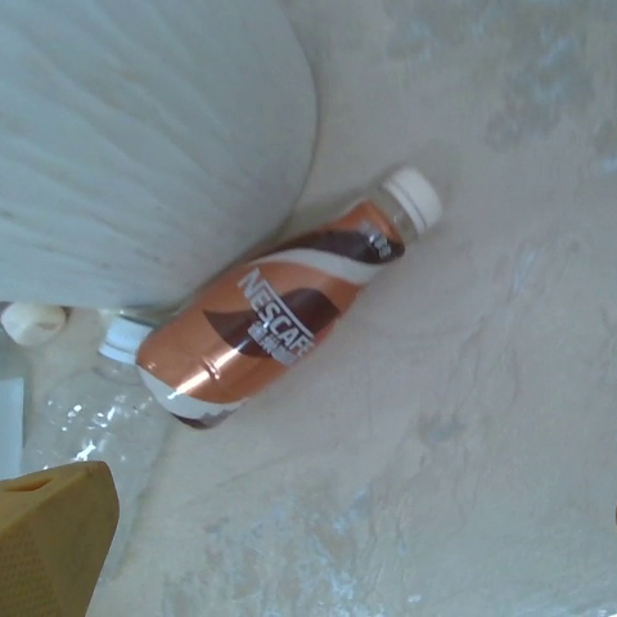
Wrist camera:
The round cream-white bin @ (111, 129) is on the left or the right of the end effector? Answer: left
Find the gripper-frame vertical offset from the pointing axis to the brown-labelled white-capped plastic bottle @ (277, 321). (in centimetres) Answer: 3.8 centimetres down
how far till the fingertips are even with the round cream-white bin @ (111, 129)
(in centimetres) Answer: around 10.0 centimetres
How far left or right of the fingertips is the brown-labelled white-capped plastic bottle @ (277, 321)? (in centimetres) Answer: 4.2 centimetres to the left
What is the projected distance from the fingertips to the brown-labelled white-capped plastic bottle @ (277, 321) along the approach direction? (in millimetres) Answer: around 133 millimetres
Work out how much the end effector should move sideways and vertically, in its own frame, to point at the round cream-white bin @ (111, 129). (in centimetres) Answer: 8.3 centimetres to the left, 5.0 centimetres up
